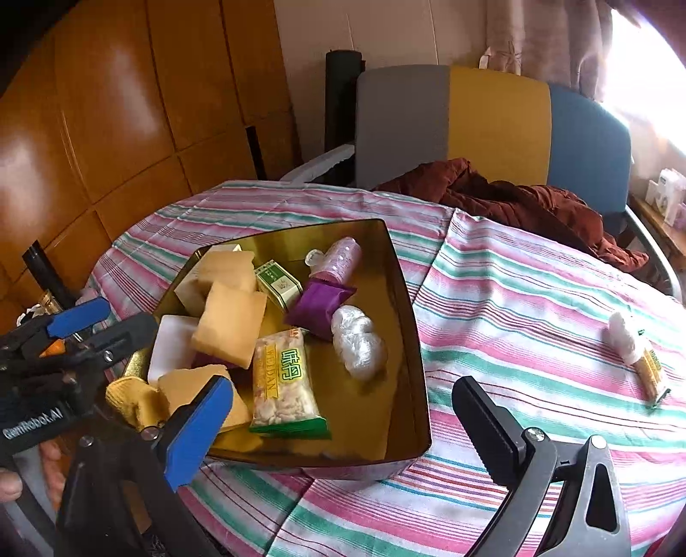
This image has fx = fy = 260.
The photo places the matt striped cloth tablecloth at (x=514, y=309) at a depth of 252 millimetres.
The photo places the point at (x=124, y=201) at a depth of 618 millimetres.
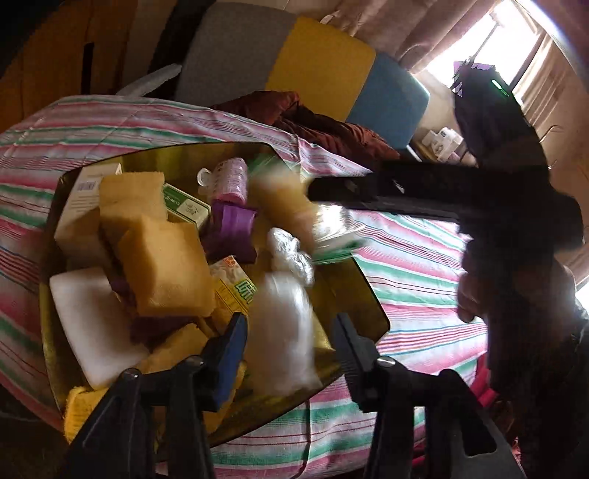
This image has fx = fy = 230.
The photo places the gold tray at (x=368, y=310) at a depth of 200 millimetres.
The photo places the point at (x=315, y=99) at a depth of 770 millimetres.
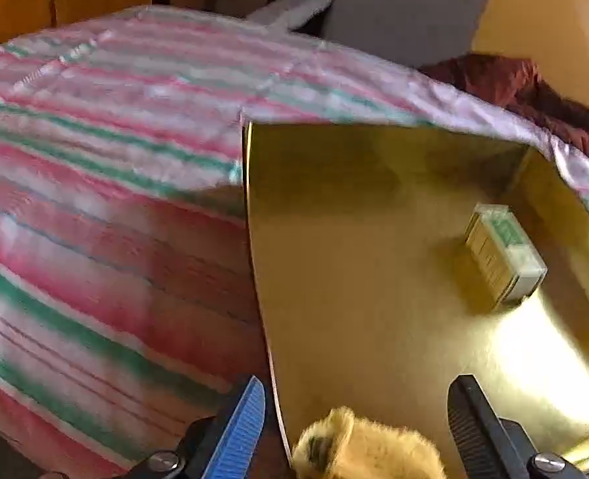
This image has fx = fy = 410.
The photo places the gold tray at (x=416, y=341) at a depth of 233 millimetres.
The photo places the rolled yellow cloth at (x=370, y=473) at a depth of 119 millimetres.
